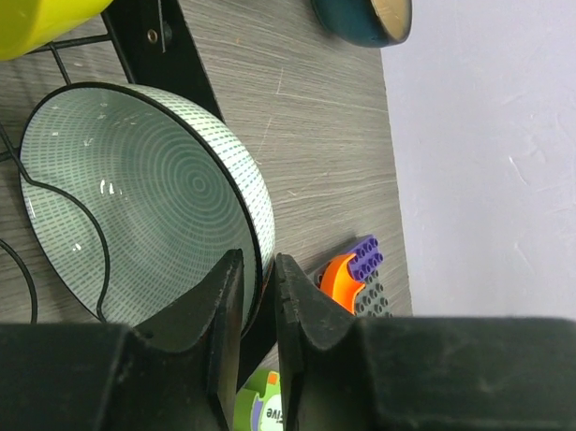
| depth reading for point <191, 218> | 16.6 centimetres. |
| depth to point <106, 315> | 17.7 centimetres. |
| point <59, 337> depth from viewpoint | 3.2 centimetres. |
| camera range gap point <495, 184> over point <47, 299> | 32.9 centimetres. |
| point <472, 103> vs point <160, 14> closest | Point <160, 14>. |
